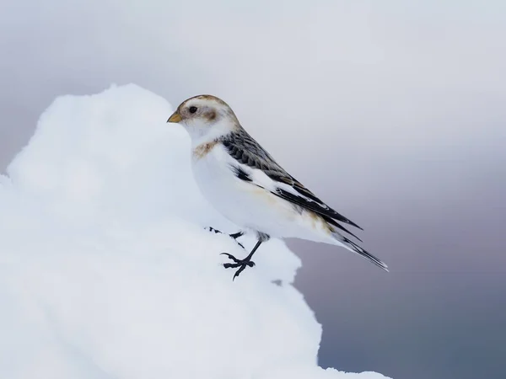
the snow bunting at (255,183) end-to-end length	0.16 m
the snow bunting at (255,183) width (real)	0.07 m
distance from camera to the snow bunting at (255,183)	0.54 m
